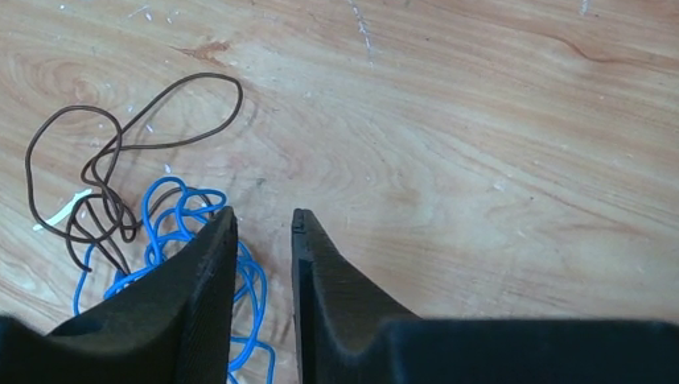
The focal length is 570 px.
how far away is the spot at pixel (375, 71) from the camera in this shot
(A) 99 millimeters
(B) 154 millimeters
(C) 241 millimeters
C

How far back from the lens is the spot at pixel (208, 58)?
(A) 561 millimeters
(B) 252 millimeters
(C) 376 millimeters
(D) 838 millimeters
B

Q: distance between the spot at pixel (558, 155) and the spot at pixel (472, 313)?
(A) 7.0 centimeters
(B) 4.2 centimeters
A

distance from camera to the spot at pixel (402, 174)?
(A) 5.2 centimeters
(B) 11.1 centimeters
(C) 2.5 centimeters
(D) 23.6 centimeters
D

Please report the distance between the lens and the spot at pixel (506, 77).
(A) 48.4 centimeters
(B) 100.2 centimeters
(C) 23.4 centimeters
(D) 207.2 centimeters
C

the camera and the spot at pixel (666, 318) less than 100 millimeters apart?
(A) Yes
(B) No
B

